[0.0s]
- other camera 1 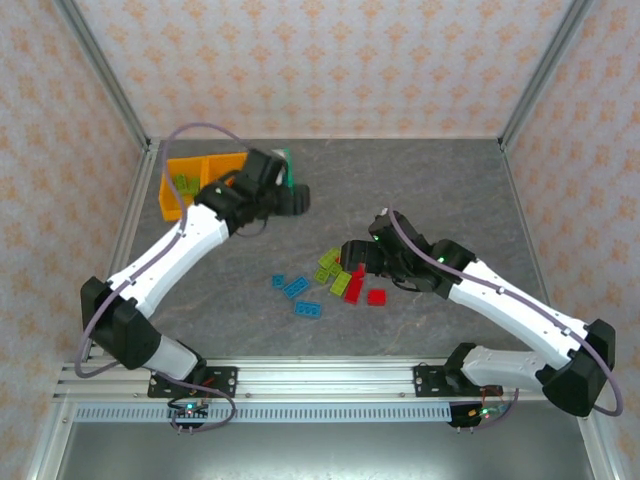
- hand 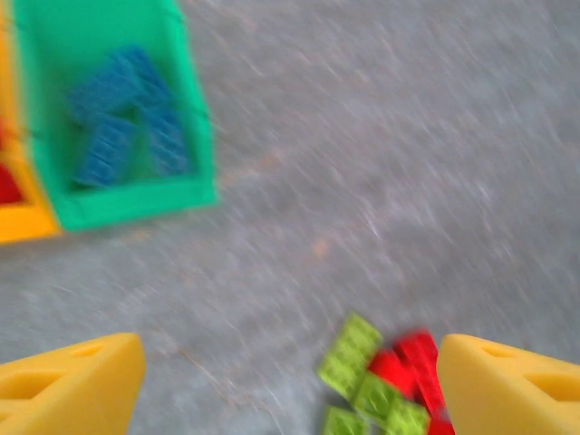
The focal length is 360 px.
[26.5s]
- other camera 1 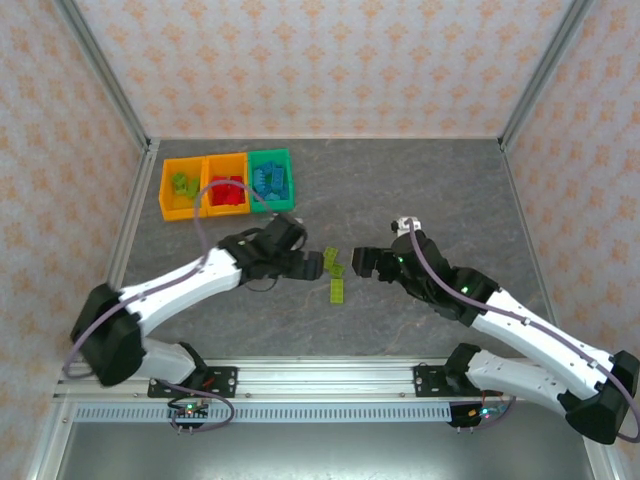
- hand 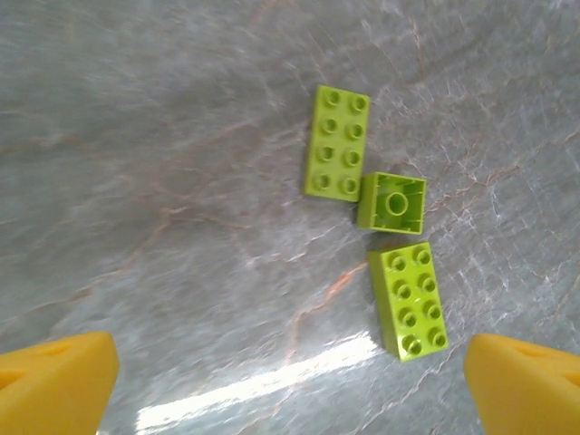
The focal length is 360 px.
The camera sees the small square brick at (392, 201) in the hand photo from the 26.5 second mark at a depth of 20 cm.
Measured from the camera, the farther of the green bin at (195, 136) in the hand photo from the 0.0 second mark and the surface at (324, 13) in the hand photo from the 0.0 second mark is the surface at (324, 13) in the hand photo from the 0.0 second mark.
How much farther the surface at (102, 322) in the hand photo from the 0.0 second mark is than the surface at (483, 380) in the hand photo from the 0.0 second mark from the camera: 21 cm.
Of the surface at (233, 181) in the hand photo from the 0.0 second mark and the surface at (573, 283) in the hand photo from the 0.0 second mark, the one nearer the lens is the surface at (233, 181) in the hand photo from the 0.0 second mark.
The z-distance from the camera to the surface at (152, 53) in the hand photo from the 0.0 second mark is 33 cm.
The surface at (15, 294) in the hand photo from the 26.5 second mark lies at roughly 17 cm from the camera.
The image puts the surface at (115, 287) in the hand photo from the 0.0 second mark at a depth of 30 cm.
